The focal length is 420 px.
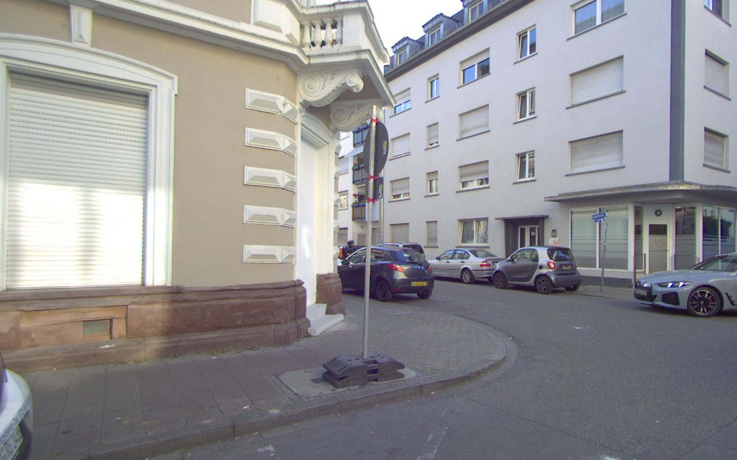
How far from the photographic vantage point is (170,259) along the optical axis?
18.2 ft

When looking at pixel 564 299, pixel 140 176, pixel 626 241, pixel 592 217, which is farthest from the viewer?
pixel 626 241

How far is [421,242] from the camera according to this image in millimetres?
24933

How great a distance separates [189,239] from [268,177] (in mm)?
1366

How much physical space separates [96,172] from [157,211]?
0.85 meters

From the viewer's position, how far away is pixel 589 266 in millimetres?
16132

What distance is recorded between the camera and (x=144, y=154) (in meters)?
5.49

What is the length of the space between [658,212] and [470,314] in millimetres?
10920

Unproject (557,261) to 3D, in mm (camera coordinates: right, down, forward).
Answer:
(6225, 1016, 13532)

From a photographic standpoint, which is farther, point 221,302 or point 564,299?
point 564,299

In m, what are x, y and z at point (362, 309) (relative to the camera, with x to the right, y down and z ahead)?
(-0.12, 1.65, 8.94)

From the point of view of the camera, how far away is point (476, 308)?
9.79m

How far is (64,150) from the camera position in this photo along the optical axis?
17.1 feet

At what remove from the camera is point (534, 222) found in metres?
19.0

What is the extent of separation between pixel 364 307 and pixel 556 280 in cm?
753

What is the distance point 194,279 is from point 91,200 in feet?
5.08

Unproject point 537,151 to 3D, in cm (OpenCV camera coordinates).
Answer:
(747, -333, 1828)

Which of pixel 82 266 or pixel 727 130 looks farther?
pixel 727 130

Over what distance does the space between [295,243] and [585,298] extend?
28.6ft

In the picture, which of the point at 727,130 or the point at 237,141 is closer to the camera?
the point at 237,141

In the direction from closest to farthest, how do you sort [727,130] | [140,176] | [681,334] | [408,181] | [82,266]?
1. [82,266]
2. [140,176]
3. [681,334]
4. [727,130]
5. [408,181]

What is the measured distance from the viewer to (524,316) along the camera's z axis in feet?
28.8

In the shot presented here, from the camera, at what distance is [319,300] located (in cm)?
821
